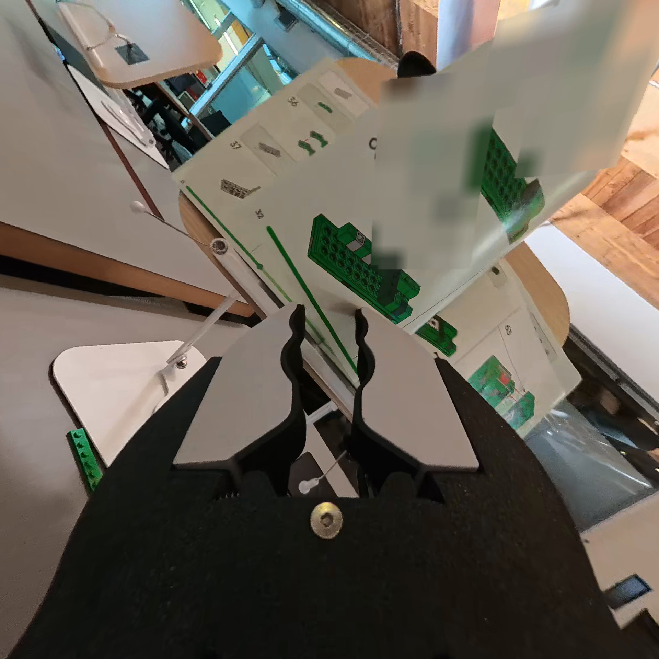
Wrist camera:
the white stand at [117, 385] depth estimate (m):
0.255
d(the white stand at [117, 385], the instruction booklet at [321, 221]) (m):
0.241
the point at [88, 147] depth value (m):
0.422
the instruction booklet at [321, 221] z distance from camera (m):
0.162
the green lego plate at [83, 460] observed depth (m):
0.198
